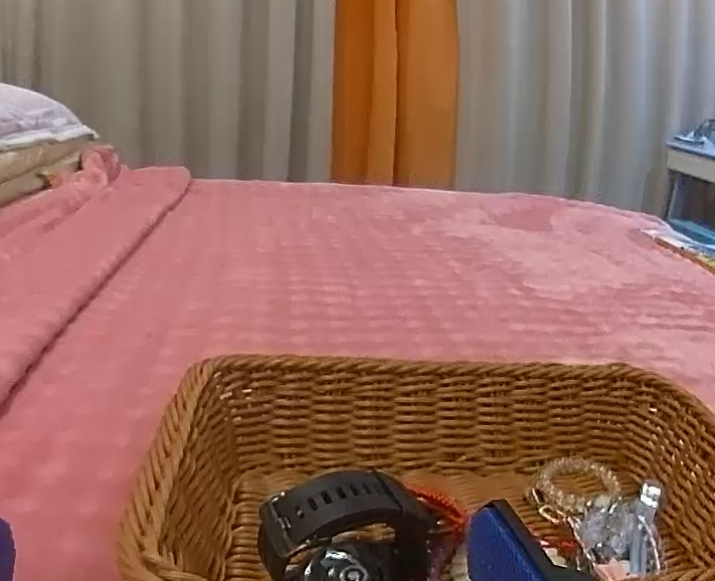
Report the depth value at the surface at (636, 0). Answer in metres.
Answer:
1.905 metres
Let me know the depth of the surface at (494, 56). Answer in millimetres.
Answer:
1930 millimetres
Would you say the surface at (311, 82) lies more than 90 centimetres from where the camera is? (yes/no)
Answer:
Yes
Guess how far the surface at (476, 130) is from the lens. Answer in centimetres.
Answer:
201.5 centimetres
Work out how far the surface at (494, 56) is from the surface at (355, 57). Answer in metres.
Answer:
0.464 metres
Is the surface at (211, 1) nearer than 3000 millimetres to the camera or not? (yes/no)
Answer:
Yes
